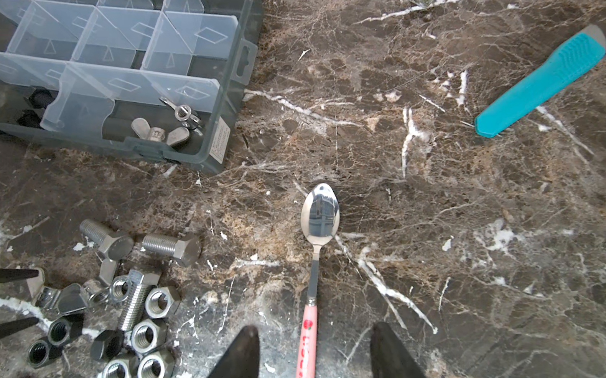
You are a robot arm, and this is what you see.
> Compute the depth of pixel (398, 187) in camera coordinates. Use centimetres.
Roughly 24.1 centimetres.
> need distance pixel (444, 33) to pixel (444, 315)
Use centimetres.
Roughly 27.0 centimetres.
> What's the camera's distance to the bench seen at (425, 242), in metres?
Roughly 0.225 metres.
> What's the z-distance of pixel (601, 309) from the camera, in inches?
Roughly 7.6 inches.
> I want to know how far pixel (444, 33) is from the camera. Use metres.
Roughly 0.277 metres.
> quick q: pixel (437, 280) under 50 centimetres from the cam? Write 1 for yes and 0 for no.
1
